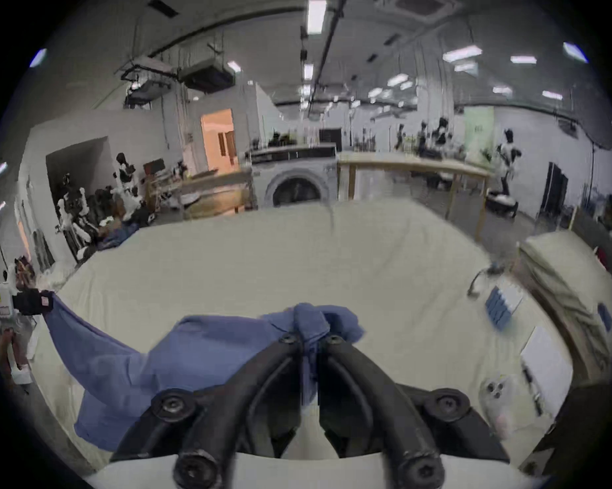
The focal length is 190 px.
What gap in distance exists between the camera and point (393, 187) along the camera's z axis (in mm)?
3484

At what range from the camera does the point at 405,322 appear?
30.5 centimetres

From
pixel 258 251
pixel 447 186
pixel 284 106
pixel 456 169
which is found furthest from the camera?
pixel 284 106

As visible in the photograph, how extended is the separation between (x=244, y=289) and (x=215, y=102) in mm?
6730

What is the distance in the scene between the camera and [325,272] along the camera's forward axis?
0.453 m

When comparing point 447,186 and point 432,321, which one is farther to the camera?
point 447,186

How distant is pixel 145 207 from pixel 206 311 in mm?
3770

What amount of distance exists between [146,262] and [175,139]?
5.950 meters

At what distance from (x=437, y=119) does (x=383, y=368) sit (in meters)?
6.915

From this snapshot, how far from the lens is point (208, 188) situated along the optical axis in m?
1.339

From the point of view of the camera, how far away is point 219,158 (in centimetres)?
563.0

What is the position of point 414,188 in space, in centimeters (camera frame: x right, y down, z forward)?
(228.3, -120.1, 341.8)

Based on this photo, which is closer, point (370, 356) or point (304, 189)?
point (370, 356)

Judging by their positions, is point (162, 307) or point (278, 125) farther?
point (278, 125)

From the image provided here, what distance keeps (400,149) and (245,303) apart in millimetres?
6689

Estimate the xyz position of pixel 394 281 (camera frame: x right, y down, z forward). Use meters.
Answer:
(0.208, 0.086, 0.402)

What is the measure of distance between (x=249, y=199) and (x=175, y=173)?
2.570 meters

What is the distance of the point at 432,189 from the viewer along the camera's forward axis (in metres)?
3.204

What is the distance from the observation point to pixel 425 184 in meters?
3.326

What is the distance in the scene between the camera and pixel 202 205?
66.13 inches

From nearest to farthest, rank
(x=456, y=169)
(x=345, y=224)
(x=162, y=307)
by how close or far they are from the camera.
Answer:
(x=162, y=307), (x=345, y=224), (x=456, y=169)

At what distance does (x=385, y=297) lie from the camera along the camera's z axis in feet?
1.201

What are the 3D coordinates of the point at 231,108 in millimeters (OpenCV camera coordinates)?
(-2374, -4303, 4627)
